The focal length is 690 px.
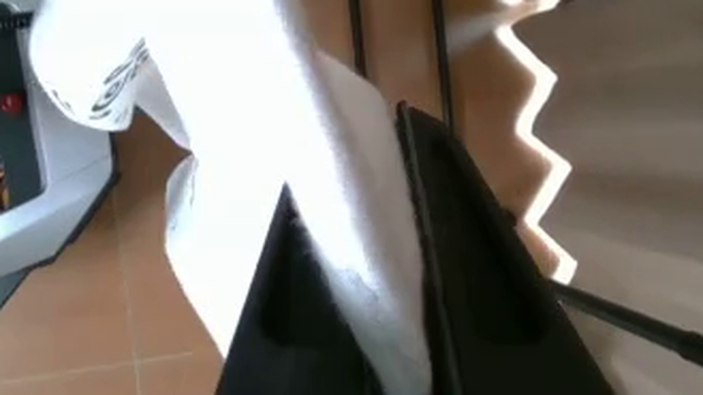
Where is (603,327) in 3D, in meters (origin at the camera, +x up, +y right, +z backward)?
(-0.236, 0.459, -1.284)

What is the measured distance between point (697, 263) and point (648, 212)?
16.5 centimetres

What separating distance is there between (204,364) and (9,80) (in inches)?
25.15

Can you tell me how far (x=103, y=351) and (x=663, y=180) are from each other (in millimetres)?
1017

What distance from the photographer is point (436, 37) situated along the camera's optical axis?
1344 millimetres

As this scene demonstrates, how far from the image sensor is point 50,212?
0.971m

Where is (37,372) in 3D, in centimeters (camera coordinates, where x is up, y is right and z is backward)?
(-31.8, -57.0, -124.6)

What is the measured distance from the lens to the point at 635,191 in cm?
117.6

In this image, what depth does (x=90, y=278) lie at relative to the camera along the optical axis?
4.094 feet

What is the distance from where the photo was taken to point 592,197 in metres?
1.286

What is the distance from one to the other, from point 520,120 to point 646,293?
1.409 ft

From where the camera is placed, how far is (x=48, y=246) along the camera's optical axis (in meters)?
0.993

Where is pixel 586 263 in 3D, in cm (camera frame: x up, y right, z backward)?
(-12.5, 45.0, -134.3)

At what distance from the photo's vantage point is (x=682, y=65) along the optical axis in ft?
3.317

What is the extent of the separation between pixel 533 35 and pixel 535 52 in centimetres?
4.6

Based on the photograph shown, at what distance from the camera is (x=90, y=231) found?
4.060 ft

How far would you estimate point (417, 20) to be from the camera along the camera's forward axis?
1337mm

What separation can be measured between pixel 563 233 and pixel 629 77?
35.1cm
